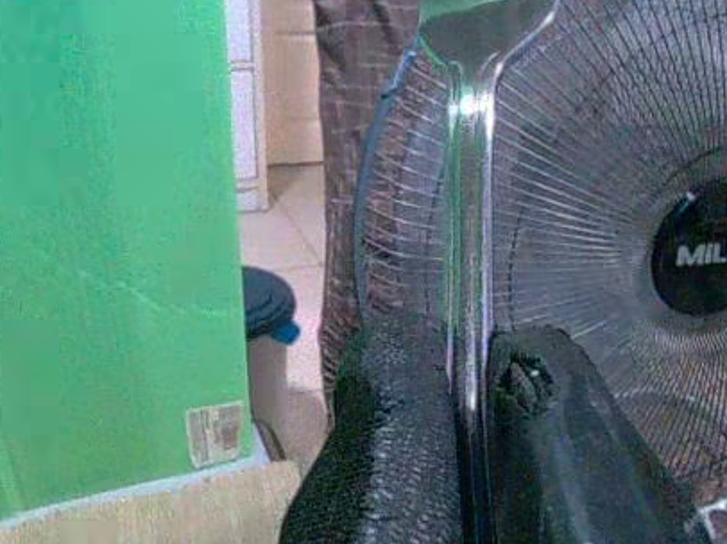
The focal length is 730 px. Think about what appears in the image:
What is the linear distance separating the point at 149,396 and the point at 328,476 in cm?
23.7

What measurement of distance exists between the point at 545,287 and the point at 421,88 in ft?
0.46

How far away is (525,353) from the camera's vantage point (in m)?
0.08

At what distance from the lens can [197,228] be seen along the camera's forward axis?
262 millimetres

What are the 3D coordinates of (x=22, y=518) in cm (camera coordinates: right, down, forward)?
(-13.2, 9.6, 28.9)

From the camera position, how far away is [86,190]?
0.24 m

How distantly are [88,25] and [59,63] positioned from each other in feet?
0.05

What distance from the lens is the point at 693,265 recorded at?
0.45 metres

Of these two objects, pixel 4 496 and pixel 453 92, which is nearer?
pixel 453 92

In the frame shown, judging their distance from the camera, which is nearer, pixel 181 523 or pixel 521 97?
pixel 181 523

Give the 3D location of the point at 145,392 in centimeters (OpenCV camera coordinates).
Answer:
(-8.3, 4.7, 28.6)

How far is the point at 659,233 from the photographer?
0.44 meters

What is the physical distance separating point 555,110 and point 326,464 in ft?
1.23

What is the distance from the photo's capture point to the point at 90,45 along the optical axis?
22.3 centimetres

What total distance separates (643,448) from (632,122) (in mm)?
387

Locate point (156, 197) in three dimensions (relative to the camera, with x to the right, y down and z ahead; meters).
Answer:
(-0.069, -0.025, 0.251)

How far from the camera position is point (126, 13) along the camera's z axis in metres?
0.22

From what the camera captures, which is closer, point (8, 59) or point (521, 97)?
point (8, 59)

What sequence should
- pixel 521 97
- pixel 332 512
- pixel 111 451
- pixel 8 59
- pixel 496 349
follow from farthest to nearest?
pixel 521 97 > pixel 111 451 > pixel 8 59 > pixel 496 349 > pixel 332 512

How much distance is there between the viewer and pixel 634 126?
416 millimetres

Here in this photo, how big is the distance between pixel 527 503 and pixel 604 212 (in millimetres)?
397

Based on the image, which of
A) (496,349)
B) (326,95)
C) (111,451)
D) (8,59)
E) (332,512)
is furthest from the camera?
(326,95)

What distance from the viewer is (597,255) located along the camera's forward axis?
0.44 metres
